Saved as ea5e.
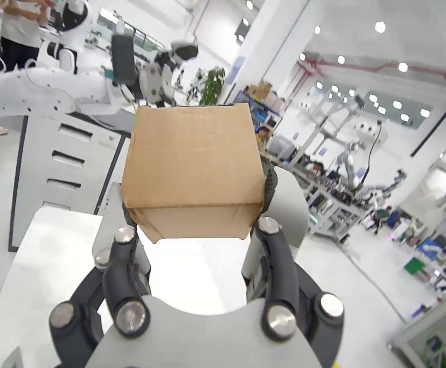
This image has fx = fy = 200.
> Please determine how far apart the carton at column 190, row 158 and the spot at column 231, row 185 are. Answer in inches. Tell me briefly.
Best guess: 1.0 inches.
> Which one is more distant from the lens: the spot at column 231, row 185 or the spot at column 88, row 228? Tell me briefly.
Probably the spot at column 88, row 228.
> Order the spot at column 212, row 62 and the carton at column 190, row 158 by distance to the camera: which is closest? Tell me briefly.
Looks like the carton at column 190, row 158.
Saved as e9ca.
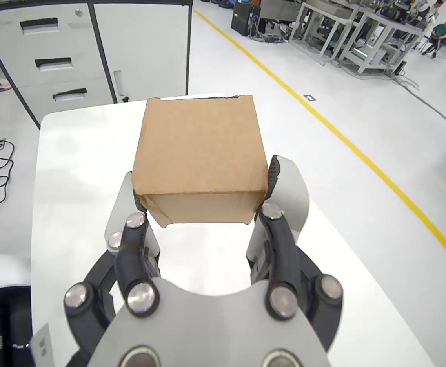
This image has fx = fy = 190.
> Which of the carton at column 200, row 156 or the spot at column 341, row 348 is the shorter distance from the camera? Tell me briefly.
Should be the carton at column 200, row 156.
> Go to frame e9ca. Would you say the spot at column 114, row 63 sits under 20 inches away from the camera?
no
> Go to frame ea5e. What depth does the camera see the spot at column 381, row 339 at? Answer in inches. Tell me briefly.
About 86.0 inches from the camera.
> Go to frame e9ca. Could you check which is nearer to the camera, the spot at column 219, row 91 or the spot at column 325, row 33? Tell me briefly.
Pretty sure it's the spot at column 219, row 91.
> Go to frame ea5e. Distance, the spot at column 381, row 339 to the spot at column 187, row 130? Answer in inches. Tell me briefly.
Roughly 129.5 inches.
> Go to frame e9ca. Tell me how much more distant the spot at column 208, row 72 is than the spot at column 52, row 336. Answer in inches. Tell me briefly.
Depth difference is 74.7 inches.
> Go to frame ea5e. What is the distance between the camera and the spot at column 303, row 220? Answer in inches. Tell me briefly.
Looks like 3.7 inches.
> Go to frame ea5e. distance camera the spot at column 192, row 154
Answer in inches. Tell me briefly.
The spot at column 192, row 154 sits about 4.3 inches away.
